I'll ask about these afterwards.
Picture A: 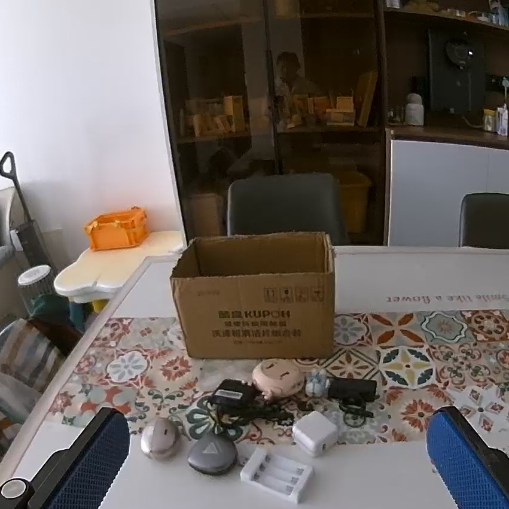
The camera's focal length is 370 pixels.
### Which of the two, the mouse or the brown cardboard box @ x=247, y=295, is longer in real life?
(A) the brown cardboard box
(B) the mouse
A

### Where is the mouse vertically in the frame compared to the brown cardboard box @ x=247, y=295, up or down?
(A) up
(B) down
B

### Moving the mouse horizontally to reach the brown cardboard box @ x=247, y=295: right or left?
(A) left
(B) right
B

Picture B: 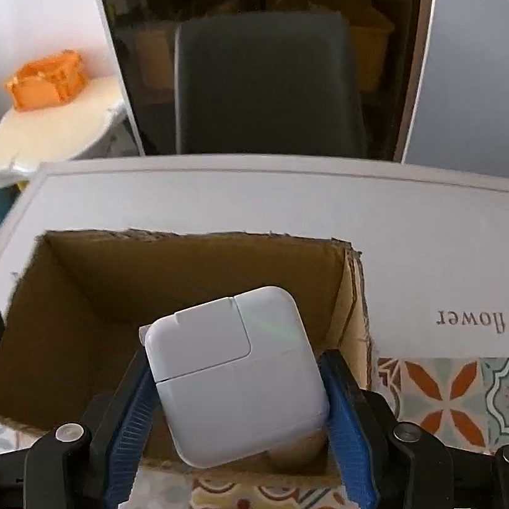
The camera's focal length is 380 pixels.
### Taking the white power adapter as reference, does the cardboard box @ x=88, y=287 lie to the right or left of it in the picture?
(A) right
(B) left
B

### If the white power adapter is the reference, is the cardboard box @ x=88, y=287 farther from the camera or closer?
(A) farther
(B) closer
A

